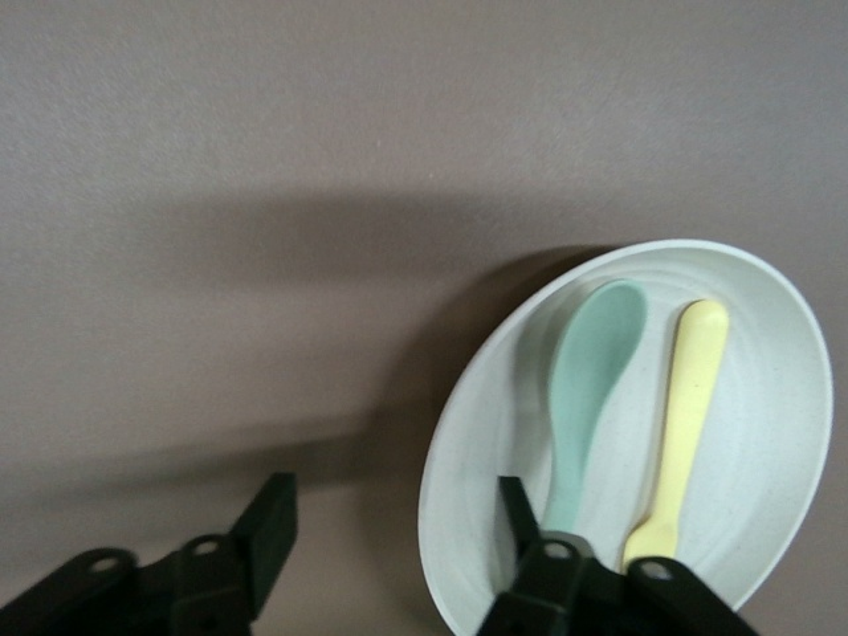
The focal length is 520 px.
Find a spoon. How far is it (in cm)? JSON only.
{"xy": [590, 383], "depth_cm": 20.6}
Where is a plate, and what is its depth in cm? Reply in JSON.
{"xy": [464, 529], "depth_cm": 21.3}
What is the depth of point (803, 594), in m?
0.294
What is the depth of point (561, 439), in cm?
21.0
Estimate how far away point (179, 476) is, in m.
0.178
